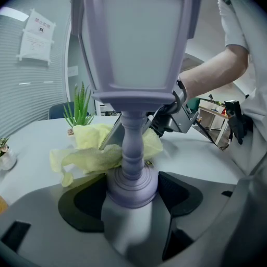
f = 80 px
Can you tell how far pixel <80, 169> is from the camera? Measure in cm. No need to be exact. 11 centimeters.
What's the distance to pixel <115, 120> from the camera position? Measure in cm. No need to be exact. 33 centimeters.
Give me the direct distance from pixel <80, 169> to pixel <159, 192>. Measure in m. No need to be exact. 0.13 meters.
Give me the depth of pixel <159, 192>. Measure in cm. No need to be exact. 10 centimeters.
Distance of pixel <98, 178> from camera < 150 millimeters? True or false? True.
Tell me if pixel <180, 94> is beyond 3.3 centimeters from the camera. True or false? True.
